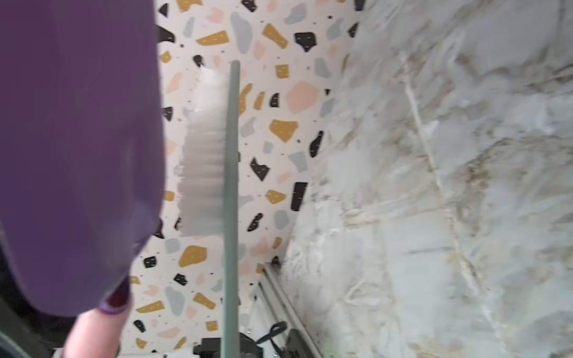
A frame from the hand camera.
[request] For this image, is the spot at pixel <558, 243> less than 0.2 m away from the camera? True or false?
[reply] False
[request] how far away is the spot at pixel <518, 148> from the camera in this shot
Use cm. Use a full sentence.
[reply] Looking through the camera, the spot at pixel <518, 148> is about 29.7 cm away.
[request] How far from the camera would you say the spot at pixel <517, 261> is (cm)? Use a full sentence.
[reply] Measured from the camera, the spot at pixel <517, 261> is 27.0 cm away.
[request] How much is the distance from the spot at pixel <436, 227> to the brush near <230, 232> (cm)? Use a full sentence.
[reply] The actual distance between the spot at pixel <436, 227> and the brush near <230, 232> is close to 28.5 cm.
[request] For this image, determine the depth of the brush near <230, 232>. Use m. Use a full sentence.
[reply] From where the picture was taken, the brush near <230, 232> is about 0.101 m away.
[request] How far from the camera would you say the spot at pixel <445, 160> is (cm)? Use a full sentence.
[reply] Along the camera's viewing axis, the spot at pixel <445, 160> is 35.9 cm out.
